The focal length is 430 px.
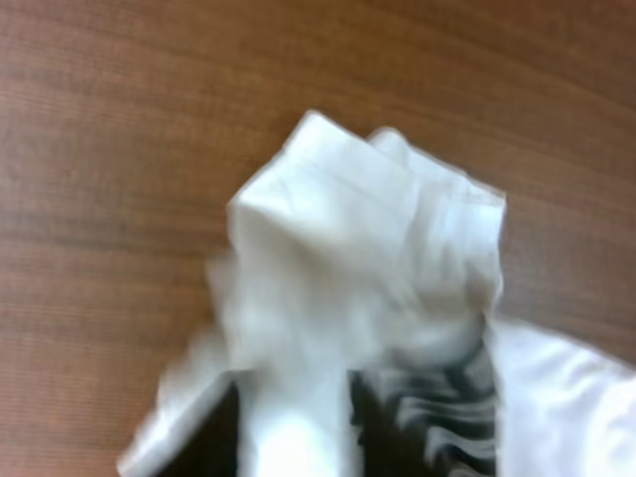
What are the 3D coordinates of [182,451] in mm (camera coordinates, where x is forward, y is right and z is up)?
(61, -20, -31)

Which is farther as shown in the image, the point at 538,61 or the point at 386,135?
the point at 538,61

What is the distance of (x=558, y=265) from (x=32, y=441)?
0.296 m

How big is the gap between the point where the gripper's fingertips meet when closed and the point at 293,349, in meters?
0.123

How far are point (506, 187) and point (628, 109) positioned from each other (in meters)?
0.096

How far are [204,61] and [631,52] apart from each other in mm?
248

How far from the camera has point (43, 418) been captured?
191 millimetres

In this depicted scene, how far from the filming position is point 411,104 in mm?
224

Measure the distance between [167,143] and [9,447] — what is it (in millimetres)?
155

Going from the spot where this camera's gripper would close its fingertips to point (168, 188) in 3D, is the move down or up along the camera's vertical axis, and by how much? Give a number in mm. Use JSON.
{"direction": "up", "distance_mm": 57}

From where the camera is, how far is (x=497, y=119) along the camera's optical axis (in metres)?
0.239

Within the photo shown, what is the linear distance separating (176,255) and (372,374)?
0.396ft

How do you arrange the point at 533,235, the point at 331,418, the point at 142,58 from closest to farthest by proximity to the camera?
1. the point at 142,58
2. the point at 331,418
3. the point at 533,235

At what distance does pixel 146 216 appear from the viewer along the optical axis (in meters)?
0.194

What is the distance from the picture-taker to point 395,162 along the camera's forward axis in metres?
0.221

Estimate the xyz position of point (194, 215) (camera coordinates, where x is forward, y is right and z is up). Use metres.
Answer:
(0.199, -0.058, 0.011)

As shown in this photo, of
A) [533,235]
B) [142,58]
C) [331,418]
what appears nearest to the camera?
[142,58]

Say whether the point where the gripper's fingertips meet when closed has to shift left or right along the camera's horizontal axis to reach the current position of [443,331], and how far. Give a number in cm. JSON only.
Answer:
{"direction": "right", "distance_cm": 7.3}

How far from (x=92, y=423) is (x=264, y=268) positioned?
0.109 meters

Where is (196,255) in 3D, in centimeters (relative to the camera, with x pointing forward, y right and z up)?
(20.2, -5.8, -0.8)

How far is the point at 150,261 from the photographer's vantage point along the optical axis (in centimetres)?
19.6

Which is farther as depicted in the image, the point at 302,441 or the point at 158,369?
the point at 302,441

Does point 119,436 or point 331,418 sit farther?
point 331,418

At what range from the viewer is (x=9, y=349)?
0.603 feet

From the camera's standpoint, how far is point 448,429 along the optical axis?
0.252 meters

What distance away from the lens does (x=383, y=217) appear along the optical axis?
8.65 inches

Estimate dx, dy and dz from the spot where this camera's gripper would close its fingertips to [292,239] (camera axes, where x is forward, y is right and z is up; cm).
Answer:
(11.4, -0.9, 3.4)
